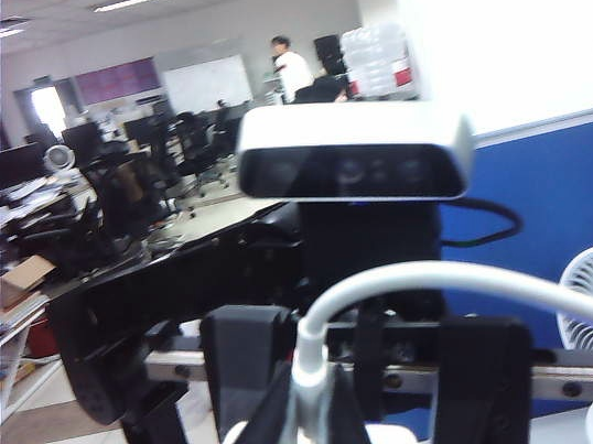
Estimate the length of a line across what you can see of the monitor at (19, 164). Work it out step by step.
Physical size ≈ 25.9 cm
Edges: (15, 148), (24, 181)
Size in pixels = √((24 - 15)² + (181 - 148)²) = 34 px
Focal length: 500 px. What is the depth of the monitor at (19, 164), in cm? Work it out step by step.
Distance from the camera = focal length × physical size / size in pixels = 500 × 25.9 / 34 = 380.9 cm
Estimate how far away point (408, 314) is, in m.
0.192
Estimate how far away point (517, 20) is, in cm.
202.4
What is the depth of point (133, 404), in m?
0.425
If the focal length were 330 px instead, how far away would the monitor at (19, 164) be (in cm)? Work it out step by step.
Distance from the camera = focal length × physical size / size in pixels = 330 × 25.9 / 34 = 251.4 cm
